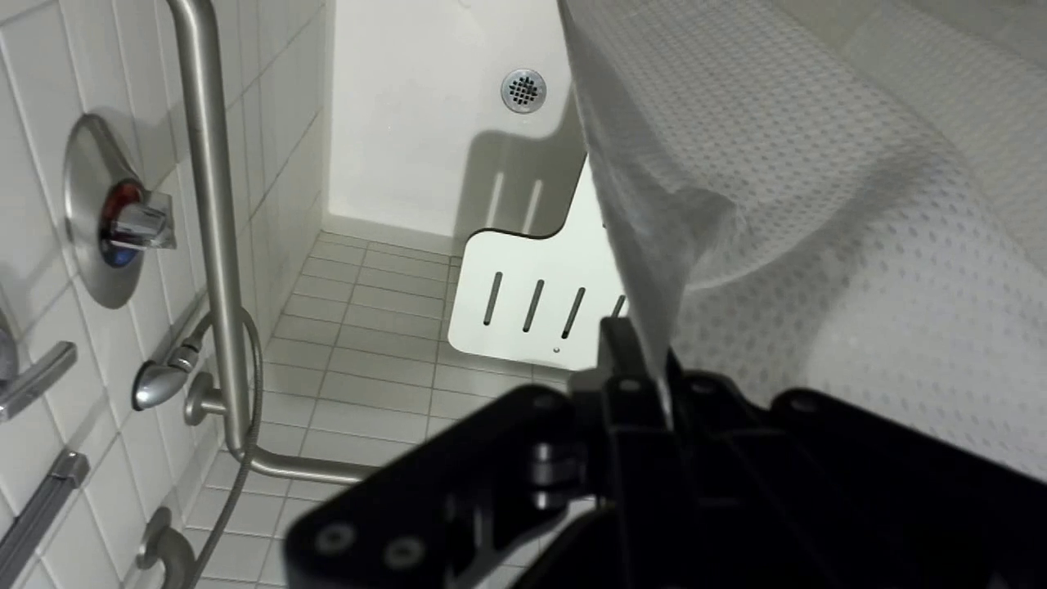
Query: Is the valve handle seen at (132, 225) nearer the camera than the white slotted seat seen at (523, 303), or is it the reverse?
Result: the valve handle
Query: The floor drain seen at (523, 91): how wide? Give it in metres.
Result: 0.117 metres
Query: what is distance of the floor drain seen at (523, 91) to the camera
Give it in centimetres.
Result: 152.6 centimetres
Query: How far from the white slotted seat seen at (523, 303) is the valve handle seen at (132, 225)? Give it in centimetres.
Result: 82.8 centimetres
